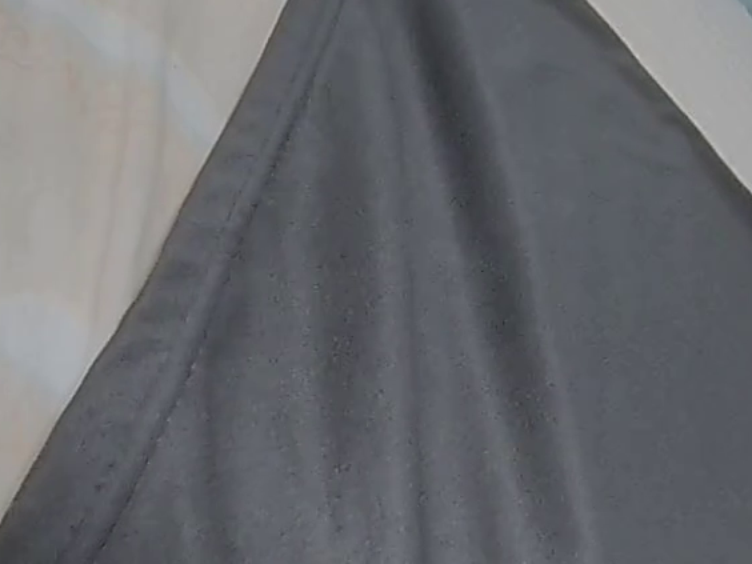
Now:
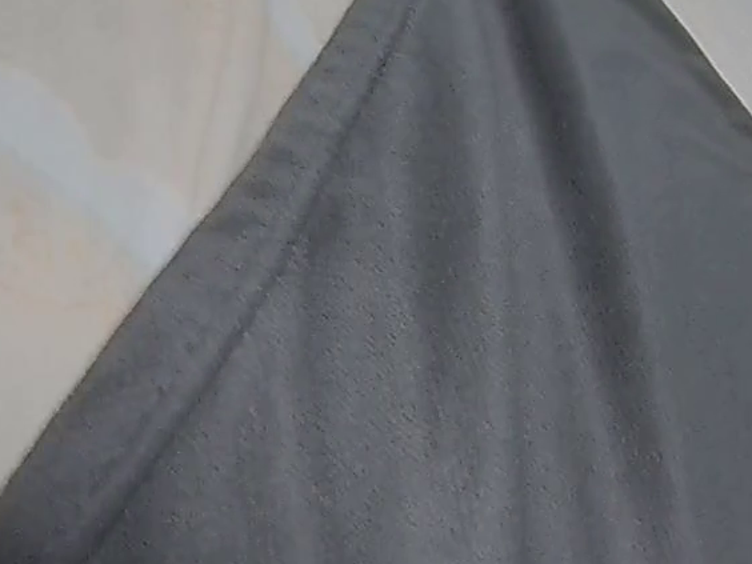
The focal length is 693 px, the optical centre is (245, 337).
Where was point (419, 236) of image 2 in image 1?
[321, 318]
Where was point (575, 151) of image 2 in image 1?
[485, 191]
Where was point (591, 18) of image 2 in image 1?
[507, 34]
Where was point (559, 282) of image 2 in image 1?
[466, 335]
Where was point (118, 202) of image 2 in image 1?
[22, 336]
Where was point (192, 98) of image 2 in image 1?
[90, 210]
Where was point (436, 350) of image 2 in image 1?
[339, 430]
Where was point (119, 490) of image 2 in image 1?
out of view
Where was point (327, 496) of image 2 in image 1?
out of view
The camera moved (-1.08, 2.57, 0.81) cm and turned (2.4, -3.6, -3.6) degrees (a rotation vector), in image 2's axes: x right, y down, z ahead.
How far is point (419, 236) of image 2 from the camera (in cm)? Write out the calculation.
In image 1: (321, 318)
Lens distortion: small
Corrected for the turn = (321, 318) rotated by (-2.4, 3.6, 3.6) degrees = (366, 353)
Parallax in y = 353 - 236 = 117 px
Pixels from centre = 353 - 337 = 16 px
Depth = (focal length * move down - pixels from centre * move ahead) / parallax = (693 * 2.57 - 16 * 0.81) / 117 = (1781.01 - 12.96) / 117 = 1768.05 / 117 = 15.1 cm
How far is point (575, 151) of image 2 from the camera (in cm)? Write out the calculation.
In image 1: (485, 191)
Lens distortion: too large to triangulate
Depth: about 20.1 cm
